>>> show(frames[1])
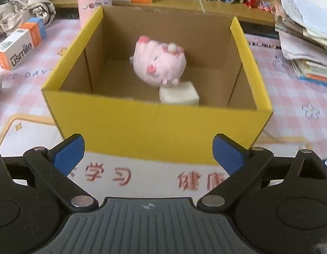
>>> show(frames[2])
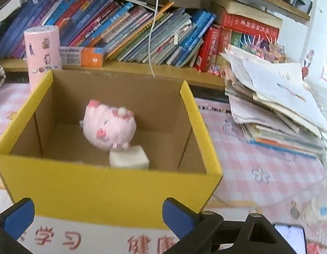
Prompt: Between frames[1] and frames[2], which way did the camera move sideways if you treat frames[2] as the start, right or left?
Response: left

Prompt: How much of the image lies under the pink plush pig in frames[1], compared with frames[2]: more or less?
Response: more

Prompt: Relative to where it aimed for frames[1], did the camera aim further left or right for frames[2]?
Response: right

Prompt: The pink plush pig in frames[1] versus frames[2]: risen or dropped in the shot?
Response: risen

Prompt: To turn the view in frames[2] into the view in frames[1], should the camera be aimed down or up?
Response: down

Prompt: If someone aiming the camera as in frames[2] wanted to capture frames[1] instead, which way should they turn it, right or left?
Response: left

